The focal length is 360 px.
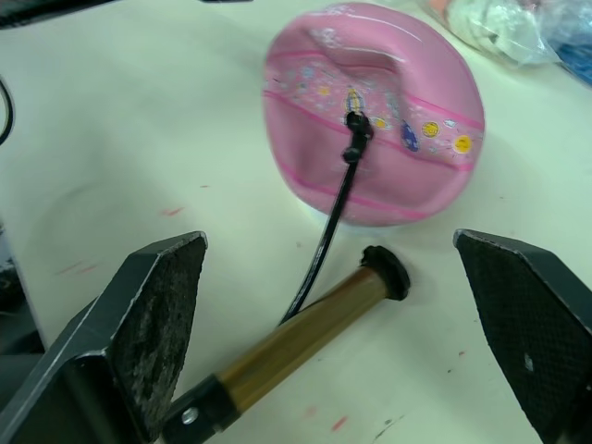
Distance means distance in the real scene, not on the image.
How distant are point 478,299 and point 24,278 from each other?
0.35m

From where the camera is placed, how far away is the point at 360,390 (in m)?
0.24

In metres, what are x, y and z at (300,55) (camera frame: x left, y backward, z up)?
(-0.003, -0.300, 0.137)

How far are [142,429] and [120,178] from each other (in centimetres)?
35.5

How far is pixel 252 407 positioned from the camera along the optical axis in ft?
0.80

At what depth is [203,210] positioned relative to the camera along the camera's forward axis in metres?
0.34

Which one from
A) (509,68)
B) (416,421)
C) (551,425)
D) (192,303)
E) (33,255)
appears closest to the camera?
(551,425)

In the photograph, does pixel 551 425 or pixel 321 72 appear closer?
pixel 551 425

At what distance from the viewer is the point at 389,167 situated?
0.936ft

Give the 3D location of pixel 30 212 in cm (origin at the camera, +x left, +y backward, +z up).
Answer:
(26.0, -34.8, 0.7)

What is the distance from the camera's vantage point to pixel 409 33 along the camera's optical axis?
0.795 feet

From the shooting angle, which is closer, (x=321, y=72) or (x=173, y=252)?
(x=173, y=252)

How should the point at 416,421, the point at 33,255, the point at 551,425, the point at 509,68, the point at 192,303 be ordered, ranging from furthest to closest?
the point at 509,68 > the point at 33,255 > the point at 416,421 > the point at 192,303 > the point at 551,425

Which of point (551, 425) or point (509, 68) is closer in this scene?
point (551, 425)

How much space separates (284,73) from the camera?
310 millimetres

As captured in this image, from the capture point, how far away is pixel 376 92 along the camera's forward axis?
0.28m

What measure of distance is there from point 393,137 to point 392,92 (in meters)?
0.03

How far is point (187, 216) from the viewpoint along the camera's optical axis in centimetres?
34.0

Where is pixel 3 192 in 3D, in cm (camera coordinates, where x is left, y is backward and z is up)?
(30.0, -36.4, 2.8)

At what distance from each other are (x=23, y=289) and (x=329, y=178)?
0.893ft

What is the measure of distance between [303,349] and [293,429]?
51mm

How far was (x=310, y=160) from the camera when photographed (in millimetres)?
302

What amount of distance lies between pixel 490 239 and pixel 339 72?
0.777ft
